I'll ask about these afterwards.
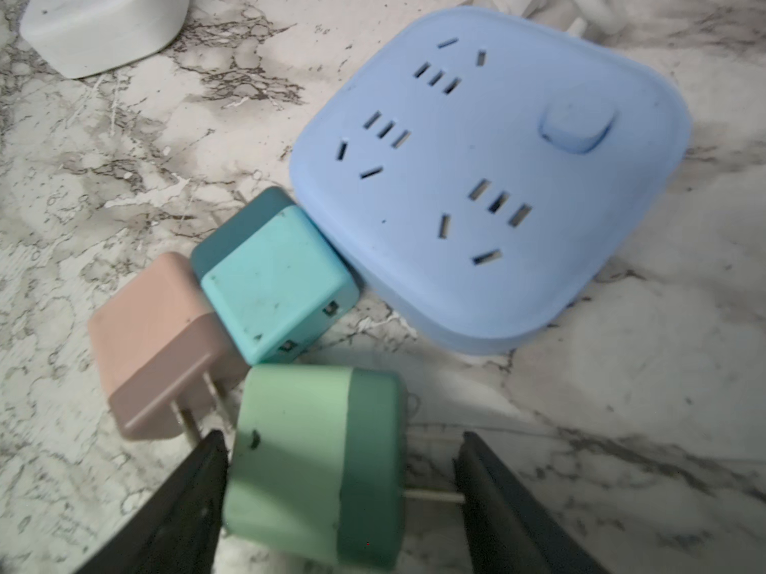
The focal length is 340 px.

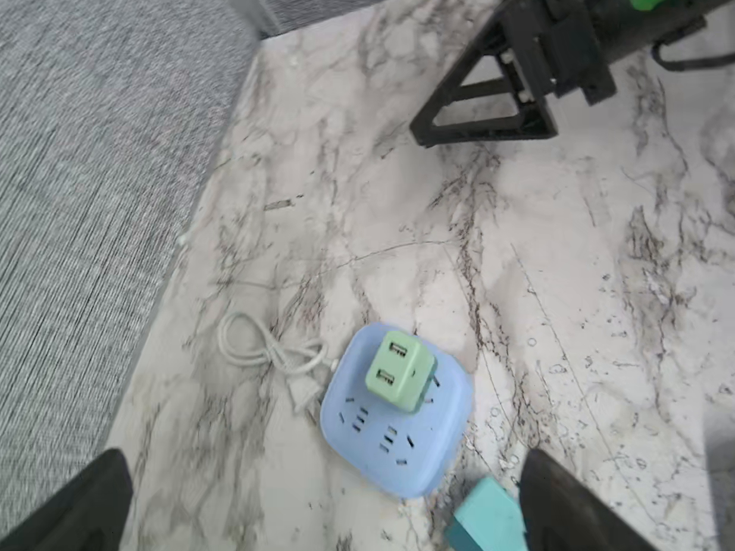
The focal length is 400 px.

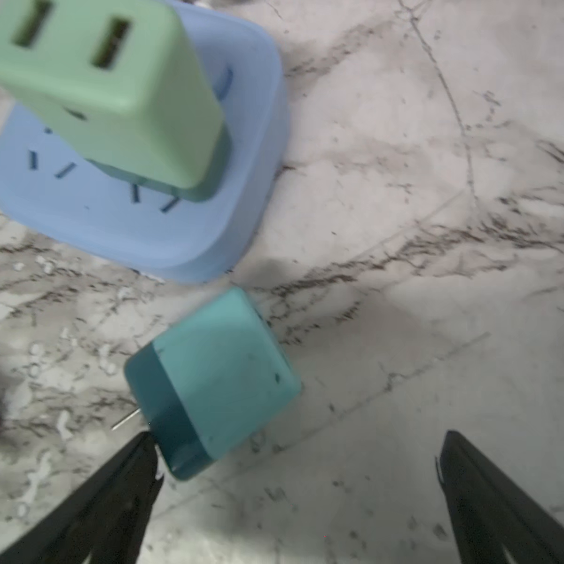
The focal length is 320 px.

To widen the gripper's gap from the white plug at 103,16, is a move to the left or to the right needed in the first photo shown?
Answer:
right
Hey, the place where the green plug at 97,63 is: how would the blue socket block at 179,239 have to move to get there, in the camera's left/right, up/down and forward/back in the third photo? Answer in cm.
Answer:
left 0.1 centimeters, then up 3.0 centimeters, then back 4.0 centimeters
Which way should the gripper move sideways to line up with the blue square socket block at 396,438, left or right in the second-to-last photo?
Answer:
right
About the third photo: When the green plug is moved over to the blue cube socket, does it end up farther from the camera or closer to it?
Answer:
farther
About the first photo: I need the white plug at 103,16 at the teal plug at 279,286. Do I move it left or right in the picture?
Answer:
right
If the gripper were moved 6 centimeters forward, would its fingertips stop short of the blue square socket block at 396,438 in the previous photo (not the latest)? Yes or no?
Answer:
yes
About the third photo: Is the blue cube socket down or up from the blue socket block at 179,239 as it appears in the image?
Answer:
down
